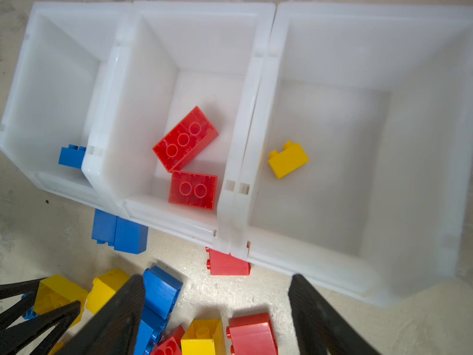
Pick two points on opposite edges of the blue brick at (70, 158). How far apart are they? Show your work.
Physical span ≈ 2.5 cm
Endpoints: (69, 166), (74, 145)
Span in pixels = sqrt((74 - 69)^2 + (166 - 145)^2) = 22 px
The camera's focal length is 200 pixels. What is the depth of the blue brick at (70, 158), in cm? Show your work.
Depth = focal length * physical span / span in pixels = 200 * 2.5 / 22 = 22.7 cm
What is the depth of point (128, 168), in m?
0.193
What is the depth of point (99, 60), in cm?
26.8
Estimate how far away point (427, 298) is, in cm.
16.7
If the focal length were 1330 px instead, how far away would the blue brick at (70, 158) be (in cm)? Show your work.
Depth = focal length * physical span / span in pixels = 1330 * 2.5 / 22 = 151.1 cm
